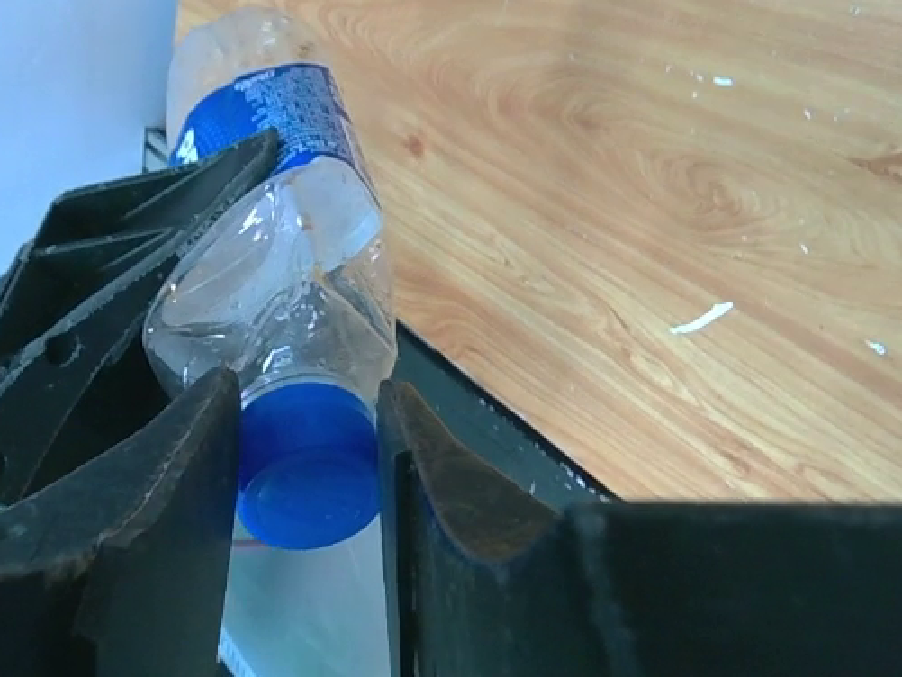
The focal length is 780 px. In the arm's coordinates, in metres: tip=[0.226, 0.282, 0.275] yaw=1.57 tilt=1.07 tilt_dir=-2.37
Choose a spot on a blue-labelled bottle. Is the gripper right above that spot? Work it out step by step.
Blue-labelled bottle: pixel (276, 312)
Going straight down, the gripper lands at: (843, 252)
Offset right in the image ≈ -0.020 m
Offset up in the image ≈ 0.010 m, after correcting for the viewing angle (in raw pixels, the point is below the landing spot)
Image right, in the arm's axes = (cos(yaw), sin(yaw)) = (cos(1.57), sin(1.57)) = (0.001, 1.000)
Image up, in the arm's axes = (-sin(yaw), cos(yaw)) = (-1.000, 0.001)
Move = offset right × image right + offset up × image up = -0.020 × (0.001, 1.000) + 0.010 × (-1.000, 0.001) = (-0.010, -0.020) m
New position = tip + move = (0.226, 0.282) + (-0.010, -0.020) = (0.216, 0.262) m
Distance to move = √((-0.010)² + (-0.020)²) = 0.022 m
Lined up (within 0.02 m)? 0.022 ≥ 0.02, so no
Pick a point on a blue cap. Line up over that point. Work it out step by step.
Blue cap: pixel (306, 503)
Going straight down, the gripper lands at: (843, 252)
Offset right in the image ≈ 0.007 m, after correcting for the viewing angle (in raw pixels, the point is left of the landing spot)
Offset up in the image ≈ -0.020 m
Image right, in the arm's axes = (cos(yaw), sin(yaw)) = (cos(1.57), sin(1.57)) = (0.001, 1.000)
Image up, in the arm's axes = (-sin(yaw), cos(yaw)) = (-1.000, 0.001)
Move = offset right × image right + offset up × image up = 0.007 × (0.001, 1.000) + (-0.020) × (-1.000, 0.001) = (0.020, 0.007) m
New position = tip + move = (0.226, 0.282) + (0.020, 0.007) = (0.246, 0.289) m
Distance to move = √(0.020² + 0.007²) = 0.021 m
Lined up before the move (within 0.02 m)? 0.021 ≥ 0.02, so no
